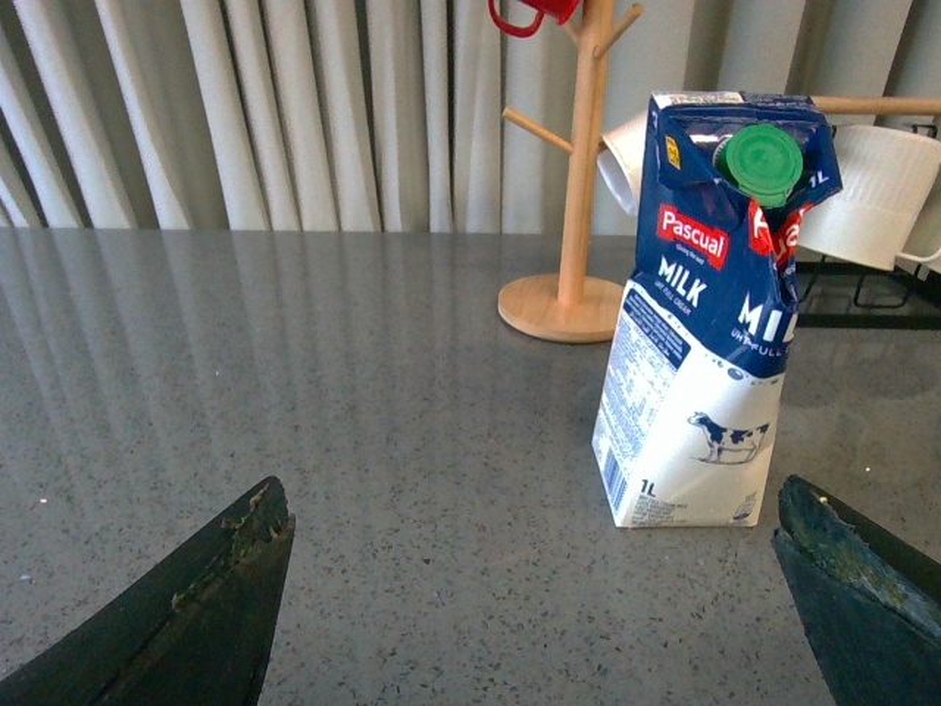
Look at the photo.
The horizontal offset in the image from the tool tip to the green screw cap near (762, 161) is 10.3 cm right.
The horizontal offset in the image from the tool tip to the wooden stand near (566, 308) is 7.5 cm right.
The horizontal offset in the image from the tool tip to the carton near (707, 319) is 9.0 cm right.
For the fingers to point right at the green screw cap near (762, 161), the wrist-cam view says move up.
